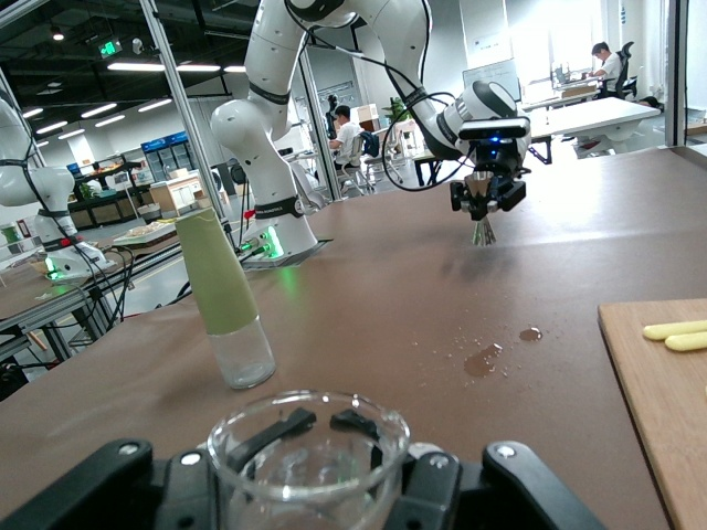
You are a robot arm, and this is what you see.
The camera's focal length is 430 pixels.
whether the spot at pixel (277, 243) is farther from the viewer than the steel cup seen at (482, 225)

Yes.

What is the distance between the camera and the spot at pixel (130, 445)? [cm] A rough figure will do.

Roughly 10 centimeters.

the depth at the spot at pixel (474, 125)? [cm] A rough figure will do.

Maybe 75 centimeters.

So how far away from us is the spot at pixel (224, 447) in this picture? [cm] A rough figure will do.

It's roughly 12 centimeters from the lens.

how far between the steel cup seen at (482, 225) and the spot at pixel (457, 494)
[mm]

I'd say 810 millimeters.

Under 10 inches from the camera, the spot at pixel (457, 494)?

Yes.

